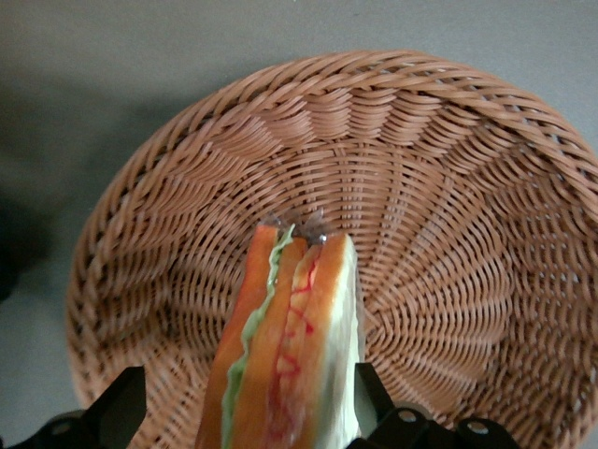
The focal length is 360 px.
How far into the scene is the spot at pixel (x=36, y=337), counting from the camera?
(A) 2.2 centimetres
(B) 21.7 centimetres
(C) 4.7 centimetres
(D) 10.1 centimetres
B
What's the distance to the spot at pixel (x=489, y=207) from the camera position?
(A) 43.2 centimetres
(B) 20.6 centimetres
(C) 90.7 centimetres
B
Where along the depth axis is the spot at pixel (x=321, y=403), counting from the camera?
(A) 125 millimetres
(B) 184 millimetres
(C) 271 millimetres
A
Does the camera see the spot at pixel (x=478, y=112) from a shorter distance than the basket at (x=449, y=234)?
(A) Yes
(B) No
A
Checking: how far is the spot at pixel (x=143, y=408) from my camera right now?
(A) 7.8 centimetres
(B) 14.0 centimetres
B
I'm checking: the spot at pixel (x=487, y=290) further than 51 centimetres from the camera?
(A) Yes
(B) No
B
